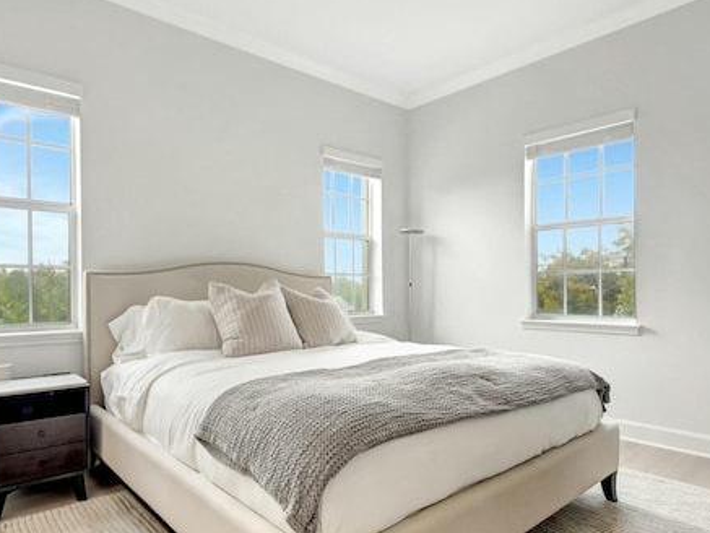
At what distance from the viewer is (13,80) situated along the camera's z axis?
2.48 m

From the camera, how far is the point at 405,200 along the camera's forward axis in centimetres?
501

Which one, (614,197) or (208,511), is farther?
(614,197)

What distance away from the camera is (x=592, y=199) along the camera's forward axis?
3.90 m

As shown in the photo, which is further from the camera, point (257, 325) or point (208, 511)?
point (257, 325)

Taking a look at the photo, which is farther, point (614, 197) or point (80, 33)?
point (614, 197)

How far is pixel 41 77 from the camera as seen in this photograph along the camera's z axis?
2588mm

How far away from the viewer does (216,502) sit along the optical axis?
4.88ft

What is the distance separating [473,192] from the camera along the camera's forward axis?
4.50 m

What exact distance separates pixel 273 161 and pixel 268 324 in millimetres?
1587

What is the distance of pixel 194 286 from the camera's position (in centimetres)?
315

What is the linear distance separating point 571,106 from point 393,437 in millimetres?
3382

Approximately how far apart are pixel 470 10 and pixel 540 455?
2908mm

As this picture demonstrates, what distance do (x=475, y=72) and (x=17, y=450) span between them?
172 inches

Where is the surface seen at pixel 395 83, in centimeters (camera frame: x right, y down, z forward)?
(35, -170, 468)

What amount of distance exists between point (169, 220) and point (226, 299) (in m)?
0.80

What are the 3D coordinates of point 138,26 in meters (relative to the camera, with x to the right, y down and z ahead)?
(-1.42, -1.56, 3.05)

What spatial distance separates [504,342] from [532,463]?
2390mm

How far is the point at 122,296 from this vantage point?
2800 millimetres

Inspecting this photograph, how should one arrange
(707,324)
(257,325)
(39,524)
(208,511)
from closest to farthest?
(208,511) < (39,524) < (257,325) < (707,324)

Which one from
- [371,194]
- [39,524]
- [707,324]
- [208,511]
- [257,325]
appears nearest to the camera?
[208,511]

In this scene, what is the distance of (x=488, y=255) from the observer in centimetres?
439

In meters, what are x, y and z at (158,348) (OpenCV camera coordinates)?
(-1.10, 0.46, 2.55)
